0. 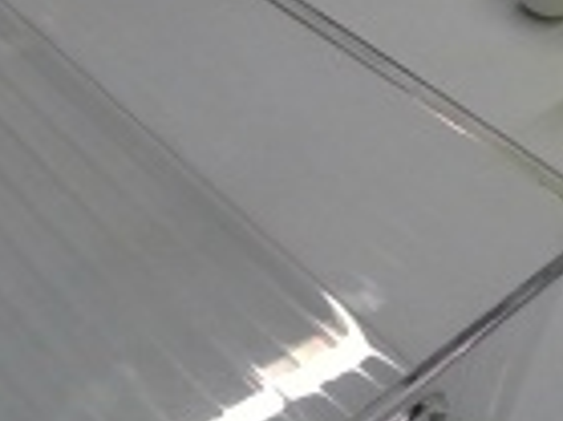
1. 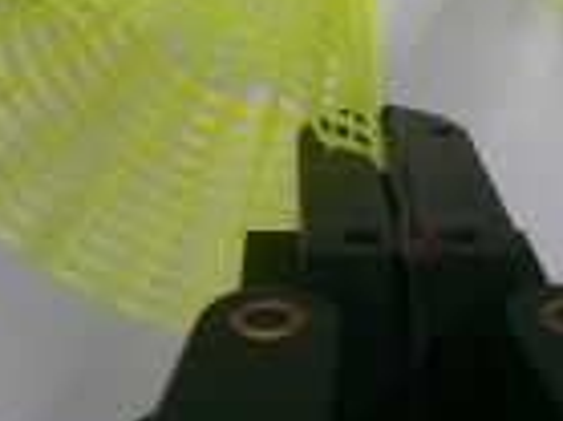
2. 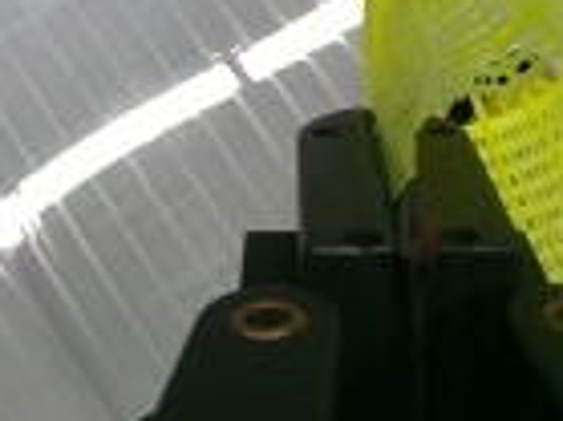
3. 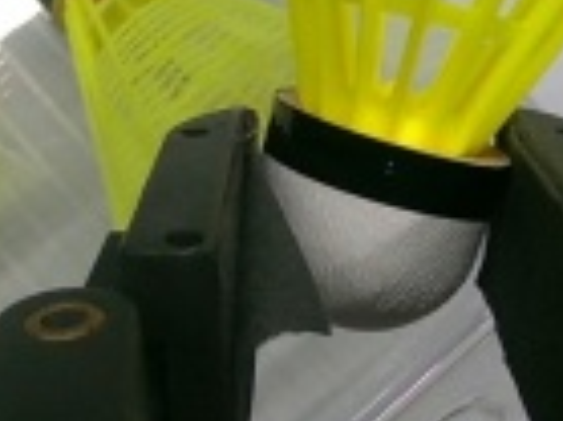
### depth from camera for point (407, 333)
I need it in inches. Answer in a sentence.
The z-distance from the camera to point (407, 333) is 8.4 inches.

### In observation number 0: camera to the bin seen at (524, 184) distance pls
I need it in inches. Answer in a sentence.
The bin seen at (524, 184) sits 5.4 inches from the camera.

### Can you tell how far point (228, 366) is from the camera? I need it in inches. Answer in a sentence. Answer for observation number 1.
In camera coordinates, point (228, 366) has a depth of 2.9 inches.

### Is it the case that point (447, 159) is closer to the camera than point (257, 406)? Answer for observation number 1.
no

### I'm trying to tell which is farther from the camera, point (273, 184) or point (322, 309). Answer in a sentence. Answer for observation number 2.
Between point (322, 309) and point (273, 184), the one that lies farther from the camera is point (273, 184).

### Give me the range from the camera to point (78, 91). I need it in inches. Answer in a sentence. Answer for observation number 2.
The z-distance from the camera to point (78, 91) is 9.0 inches.

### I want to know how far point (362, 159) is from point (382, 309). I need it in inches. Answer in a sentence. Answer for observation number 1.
The vector from point (362, 159) to point (382, 309) has a length of 1.0 inches.

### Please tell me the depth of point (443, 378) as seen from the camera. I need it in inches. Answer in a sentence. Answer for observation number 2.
The picture puts point (443, 378) at a depth of 3.3 inches.

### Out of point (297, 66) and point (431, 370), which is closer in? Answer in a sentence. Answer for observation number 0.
In the depth comparison of point (297, 66) and point (431, 370), the closer one is point (431, 370).

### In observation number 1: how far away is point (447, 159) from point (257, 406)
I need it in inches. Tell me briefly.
Straight-line distance, point (257, 406) to point (447, 159): 2.0 inches.

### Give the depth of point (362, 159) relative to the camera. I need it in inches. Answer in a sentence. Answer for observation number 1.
From the lens, point (362, 159) is about 4.1 inches away.

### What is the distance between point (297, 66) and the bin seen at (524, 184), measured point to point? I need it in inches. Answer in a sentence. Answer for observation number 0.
Measured point to point, point (297, 66) and the bin seen at (524, 184) are 2.1 inches apart.

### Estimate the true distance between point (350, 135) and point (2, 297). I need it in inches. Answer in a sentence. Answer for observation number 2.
Point (350, 135) and point (2, 297) are 5.2 inches apart.

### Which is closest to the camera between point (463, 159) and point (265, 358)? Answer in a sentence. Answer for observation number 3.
Of point (463, 159) and point (265, 358), the lower depth value goes to point (463, 159).

